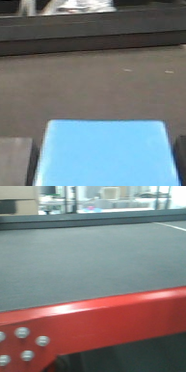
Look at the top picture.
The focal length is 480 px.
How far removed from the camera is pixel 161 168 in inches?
3.85

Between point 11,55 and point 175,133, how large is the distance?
0.537 meters

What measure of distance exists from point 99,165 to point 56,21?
1.293 m

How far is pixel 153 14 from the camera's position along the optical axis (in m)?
1.398

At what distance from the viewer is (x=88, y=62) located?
3.593ft

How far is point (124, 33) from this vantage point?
116.6 cm

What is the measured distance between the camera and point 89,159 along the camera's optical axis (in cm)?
9.9

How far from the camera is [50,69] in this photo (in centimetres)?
105.3

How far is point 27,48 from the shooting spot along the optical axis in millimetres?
1151

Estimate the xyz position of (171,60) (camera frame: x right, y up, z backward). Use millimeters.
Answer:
(179, 75, -1094)

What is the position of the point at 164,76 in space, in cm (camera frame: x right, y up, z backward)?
(14.8, 3.4, -99.5)

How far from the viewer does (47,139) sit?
0.106 m

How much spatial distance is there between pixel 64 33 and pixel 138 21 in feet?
0.603

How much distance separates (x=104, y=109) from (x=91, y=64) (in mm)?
255

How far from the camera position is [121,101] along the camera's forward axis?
88.1 centimetres

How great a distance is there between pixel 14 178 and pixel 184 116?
0.742 m

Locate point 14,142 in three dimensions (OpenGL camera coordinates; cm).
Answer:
(-1.7, -1.1, -10.8)

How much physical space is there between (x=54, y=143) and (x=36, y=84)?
87.8 centimetres
